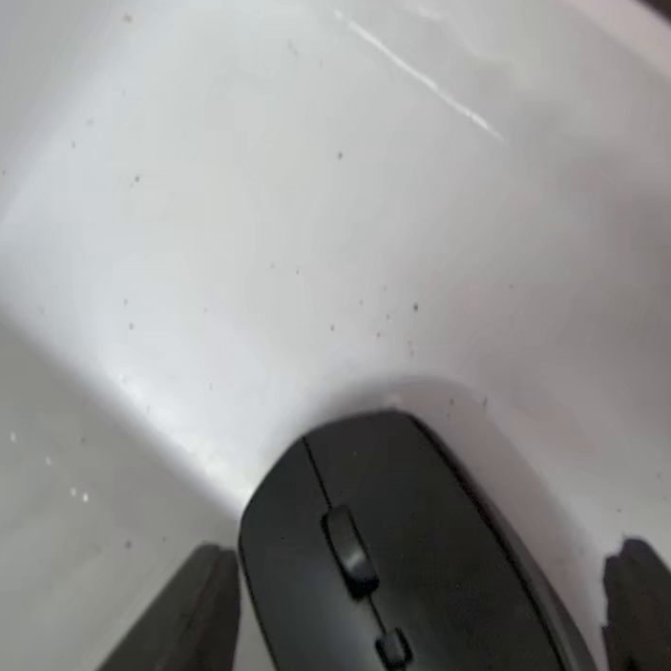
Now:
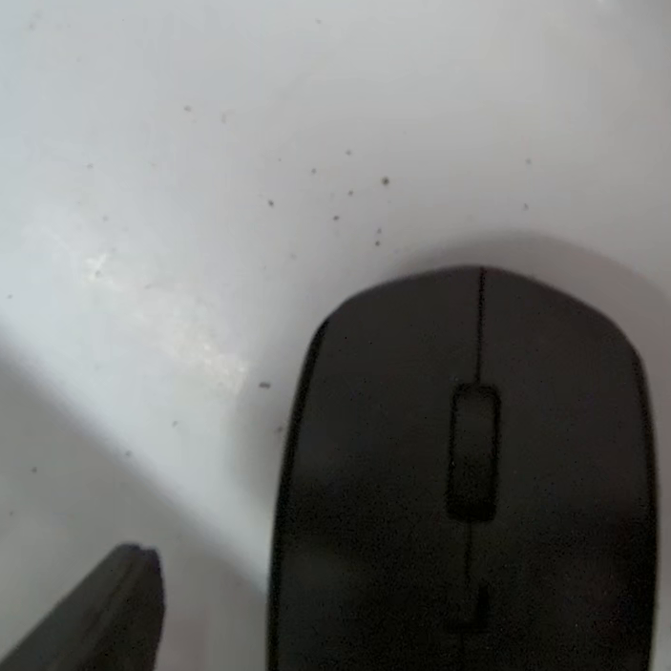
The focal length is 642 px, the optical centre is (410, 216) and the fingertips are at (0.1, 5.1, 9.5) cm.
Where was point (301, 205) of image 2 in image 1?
[353, 328]
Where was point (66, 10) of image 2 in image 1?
[188, 206]
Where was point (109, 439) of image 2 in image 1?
[218, 510]
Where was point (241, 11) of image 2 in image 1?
[307, 199]
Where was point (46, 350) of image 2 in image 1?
[174, 445]
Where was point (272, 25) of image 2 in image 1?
[328, 206]
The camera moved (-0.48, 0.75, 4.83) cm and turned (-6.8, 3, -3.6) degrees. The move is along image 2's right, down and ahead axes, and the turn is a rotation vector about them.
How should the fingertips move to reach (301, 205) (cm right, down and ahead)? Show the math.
Match in image 1: (353, 328)
Lens distortion: small, but non-square pixels can throw off triangulation
Depth ~ 11.3 cm
Right of the camera = (x - centre x) * depth / focal length = (301 - 410) * 11.3 / 642 = -1.9 cm
Down from the camera = (y - centre y) * depth / focal length = (205 - 216) * 11.3 / 642 = -0.2 cm
Offset = (right, down, depth) - fingertips = (-1.9, -0.2, 11.3) - (0.1, 5.1, 9.5) = (-2.0, -5.3, 1.8) cm
Is that point where the fingertips would close? no
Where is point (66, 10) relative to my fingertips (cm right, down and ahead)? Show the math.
Match in image 1: (188, 206)
Lens distortion: small, but non-square pixels can throw off triangulation
Depth ~ 11.0 cm
Right of the camera ~ -5.9 cm
Down from the camera ~ -3.3 cm
Offset = (right, down, depth) - fingertips = (-5.9, -3.3, 11.0) - (0.1, 5.1, 9.5) = (-6.0, -8.4, 1.5) cm
Is that point where the fingertips would close? no
